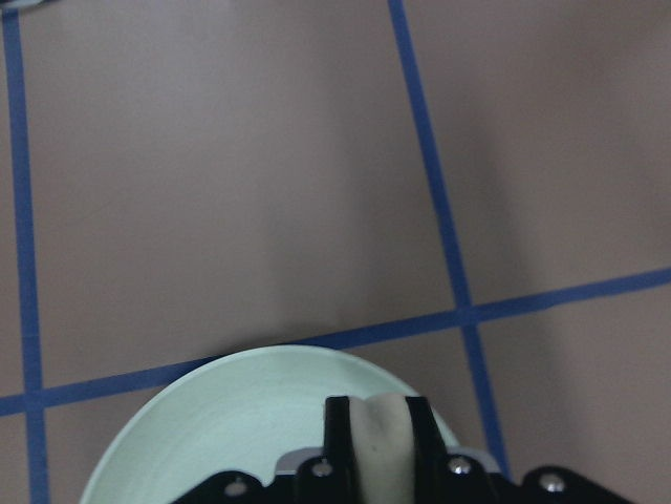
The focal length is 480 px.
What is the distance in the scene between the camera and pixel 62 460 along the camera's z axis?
9.88 inches

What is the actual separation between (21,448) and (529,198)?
31.5 cm

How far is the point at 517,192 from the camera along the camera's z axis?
0.968 feet

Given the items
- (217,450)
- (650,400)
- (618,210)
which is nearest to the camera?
(217,450)

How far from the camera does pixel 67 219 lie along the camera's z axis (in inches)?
10.82

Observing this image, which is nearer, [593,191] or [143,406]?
[143,406]

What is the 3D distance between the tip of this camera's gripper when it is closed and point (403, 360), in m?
0.114

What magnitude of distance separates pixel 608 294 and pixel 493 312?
7.2 cm

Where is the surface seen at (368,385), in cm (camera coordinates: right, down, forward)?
(1.5, 7.0, 25.3)

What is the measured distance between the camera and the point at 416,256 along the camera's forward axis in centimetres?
28.4

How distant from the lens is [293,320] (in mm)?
272

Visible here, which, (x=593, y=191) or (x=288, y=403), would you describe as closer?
(x=288, y=403)

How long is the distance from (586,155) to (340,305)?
0.592 ft

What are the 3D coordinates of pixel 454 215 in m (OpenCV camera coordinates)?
(0.068, -0.021, 0.290)

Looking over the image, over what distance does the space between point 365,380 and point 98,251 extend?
0.165 meters

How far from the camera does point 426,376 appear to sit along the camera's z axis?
271 mm

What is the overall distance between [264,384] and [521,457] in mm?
146

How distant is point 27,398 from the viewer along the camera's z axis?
0.256 metres

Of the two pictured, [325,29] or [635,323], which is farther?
[325,29]

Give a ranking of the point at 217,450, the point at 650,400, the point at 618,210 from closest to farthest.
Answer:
the point at 217,450, the point at 650,400, the point at 618,210

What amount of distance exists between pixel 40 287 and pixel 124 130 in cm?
10.0

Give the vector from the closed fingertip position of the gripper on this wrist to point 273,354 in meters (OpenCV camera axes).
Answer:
(-0.046, -0.006, 0.085)

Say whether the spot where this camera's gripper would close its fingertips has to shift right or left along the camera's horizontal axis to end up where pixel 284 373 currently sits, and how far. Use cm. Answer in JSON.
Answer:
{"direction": "left", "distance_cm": 4.1}

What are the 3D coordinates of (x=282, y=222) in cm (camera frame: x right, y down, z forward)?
(-3.4, -1.7, 28.2)

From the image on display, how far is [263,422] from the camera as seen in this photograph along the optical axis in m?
0.258

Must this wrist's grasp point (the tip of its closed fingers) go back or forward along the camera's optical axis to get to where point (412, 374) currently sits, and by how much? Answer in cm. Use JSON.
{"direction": "forward", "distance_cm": 11.0}

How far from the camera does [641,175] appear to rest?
0.302 metres
